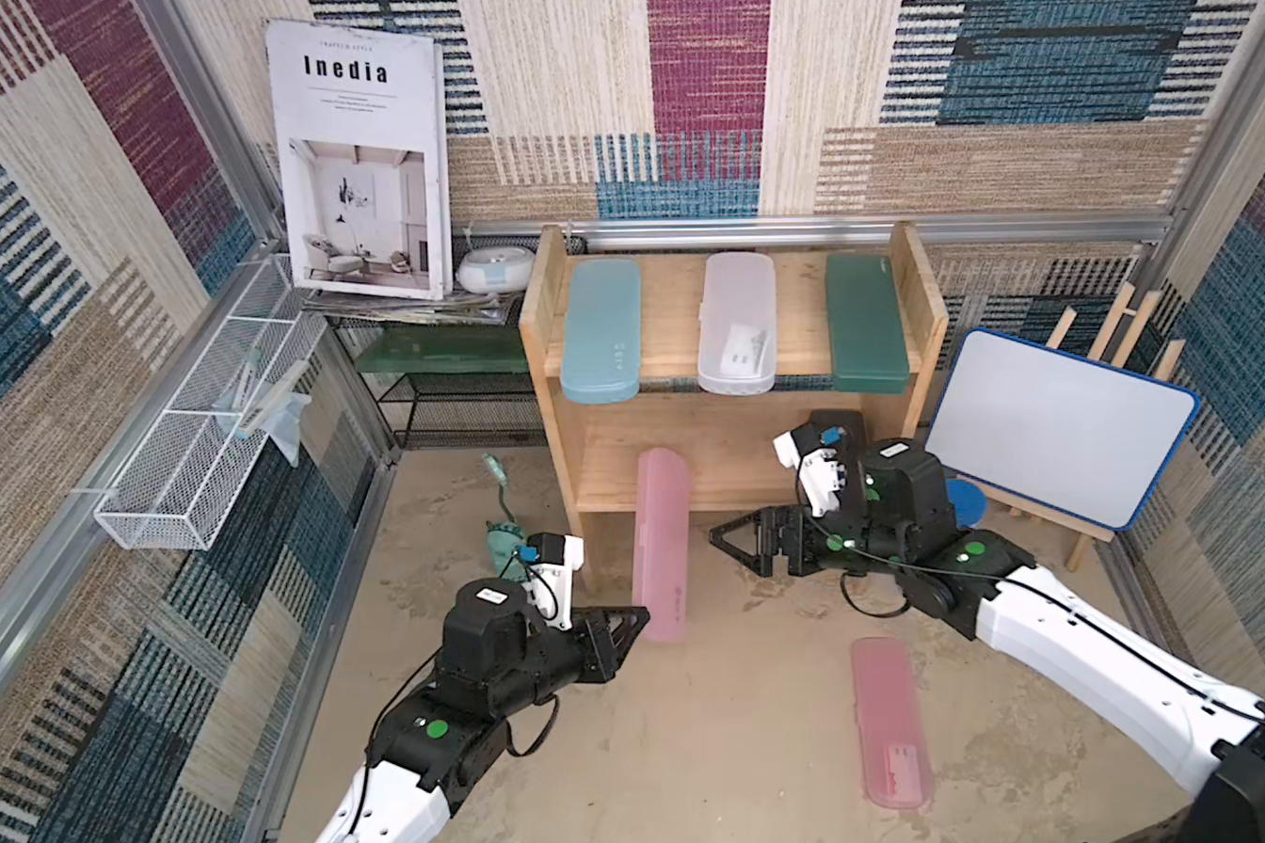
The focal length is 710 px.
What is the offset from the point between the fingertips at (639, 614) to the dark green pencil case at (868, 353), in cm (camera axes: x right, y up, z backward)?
22.8, 26.4, 5.4
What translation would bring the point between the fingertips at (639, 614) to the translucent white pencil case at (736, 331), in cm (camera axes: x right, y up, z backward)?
10.0, 28.7, 4.9
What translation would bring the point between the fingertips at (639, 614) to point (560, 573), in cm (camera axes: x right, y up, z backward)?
-7.0, 5.0, 7.0
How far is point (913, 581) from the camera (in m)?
0.591
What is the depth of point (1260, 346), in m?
0.839
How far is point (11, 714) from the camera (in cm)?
59.1
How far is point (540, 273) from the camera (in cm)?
71.3
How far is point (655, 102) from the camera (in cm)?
84.2
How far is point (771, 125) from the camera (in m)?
0.871
